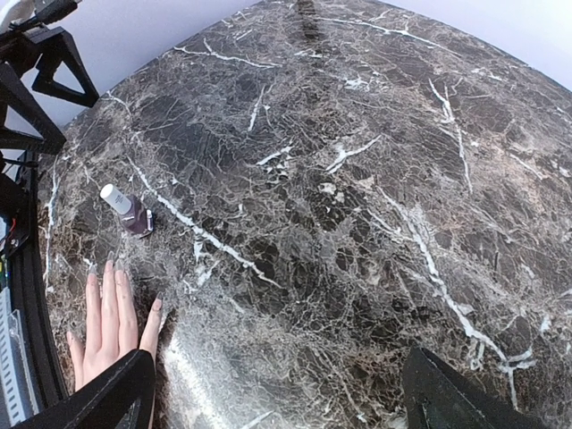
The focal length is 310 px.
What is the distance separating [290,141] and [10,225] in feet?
1.488

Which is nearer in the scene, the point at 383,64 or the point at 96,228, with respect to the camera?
the point at 96,228

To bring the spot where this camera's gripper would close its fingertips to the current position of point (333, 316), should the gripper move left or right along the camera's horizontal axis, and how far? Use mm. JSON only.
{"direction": "right", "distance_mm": 41}

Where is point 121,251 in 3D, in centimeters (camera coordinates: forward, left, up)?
(29.4, 16.4, -3.8)

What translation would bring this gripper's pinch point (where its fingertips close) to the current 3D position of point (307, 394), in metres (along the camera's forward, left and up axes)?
(0.096, -0.021, -0.074)

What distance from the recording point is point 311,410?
7.20 inches

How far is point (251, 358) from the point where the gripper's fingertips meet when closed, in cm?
13.2

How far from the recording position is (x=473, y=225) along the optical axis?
221 mm

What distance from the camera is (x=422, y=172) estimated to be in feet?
0.848

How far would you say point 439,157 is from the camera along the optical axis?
0.262 m

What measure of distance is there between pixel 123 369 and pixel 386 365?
17.4cm

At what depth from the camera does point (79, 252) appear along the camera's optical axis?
31.0 cm

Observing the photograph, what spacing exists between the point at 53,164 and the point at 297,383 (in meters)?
0.518

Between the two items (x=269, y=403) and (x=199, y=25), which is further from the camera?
(x=199, y=25)

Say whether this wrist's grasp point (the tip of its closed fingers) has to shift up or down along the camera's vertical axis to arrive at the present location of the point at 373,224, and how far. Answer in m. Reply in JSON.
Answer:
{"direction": "up", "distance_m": 0.044}

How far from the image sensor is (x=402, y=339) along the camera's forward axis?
194 mm

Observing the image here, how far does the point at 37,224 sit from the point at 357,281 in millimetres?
444

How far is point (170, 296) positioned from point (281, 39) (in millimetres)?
415

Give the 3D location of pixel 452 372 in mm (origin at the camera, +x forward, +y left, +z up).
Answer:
(71, -51, -45)

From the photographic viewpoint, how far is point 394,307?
207mm

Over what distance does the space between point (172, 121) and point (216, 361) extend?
0.313 m

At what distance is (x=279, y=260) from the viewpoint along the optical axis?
249mm

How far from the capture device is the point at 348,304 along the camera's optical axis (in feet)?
0.712

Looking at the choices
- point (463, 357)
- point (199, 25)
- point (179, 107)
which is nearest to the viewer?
point (463, 357)

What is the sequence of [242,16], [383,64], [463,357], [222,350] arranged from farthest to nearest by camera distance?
[242,16] > [383,64] > [222,350] > [463,357]

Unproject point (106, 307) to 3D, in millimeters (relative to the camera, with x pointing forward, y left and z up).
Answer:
(229, 148, -80)

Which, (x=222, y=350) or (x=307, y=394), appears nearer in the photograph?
(x=307, y=394)
